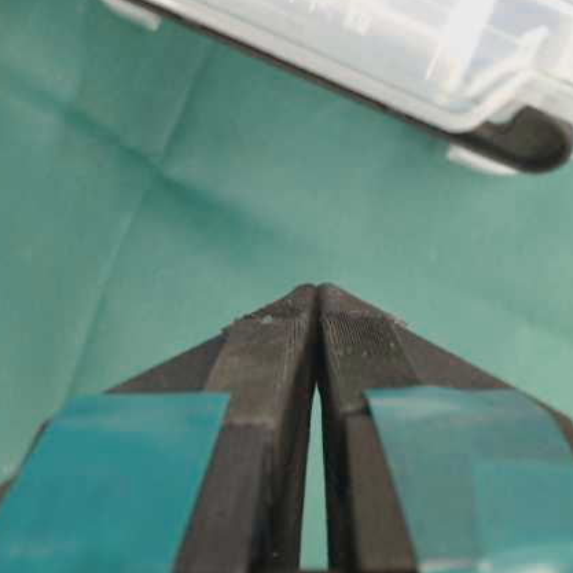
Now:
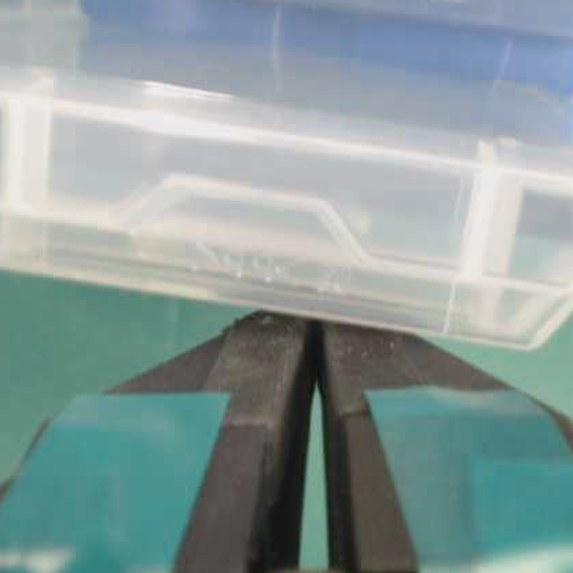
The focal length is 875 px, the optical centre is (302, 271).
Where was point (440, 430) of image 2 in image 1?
on the gripper
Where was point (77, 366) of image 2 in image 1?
[17, 267]
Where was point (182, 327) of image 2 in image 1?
[124, 254]
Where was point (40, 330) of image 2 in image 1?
out of view
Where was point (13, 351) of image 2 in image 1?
out of view
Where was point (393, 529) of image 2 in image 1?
on the gripper
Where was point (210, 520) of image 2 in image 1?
on the gripper
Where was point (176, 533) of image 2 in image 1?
on the gripper
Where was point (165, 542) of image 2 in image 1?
on the gripper
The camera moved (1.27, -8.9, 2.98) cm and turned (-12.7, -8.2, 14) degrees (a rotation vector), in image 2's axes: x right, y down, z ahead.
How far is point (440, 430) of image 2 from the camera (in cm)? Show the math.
In image 1: it moves with the camera, so can't triangulate
Estimated depth ≈ 8.3 cm
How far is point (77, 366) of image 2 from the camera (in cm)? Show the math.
In image 1: (17, 267)
Lens distortion: small
Without the rotation = (17, 267) rotated by (12.7, 8.2, -14) degrees = (130, 129)
Parallax in y = 129 − 366 = -237 px
Pixels from centre = 129 − 271 = -142 px
Depth = (focal length × move down − pixels from centre × move ahead) / parallax = (875 × (-8.9) − (-142) × 2.98) / (-237) = (-7787.5 − (-423.16)) / (-237) = -7364.34 / (-237) = 31.1 cm
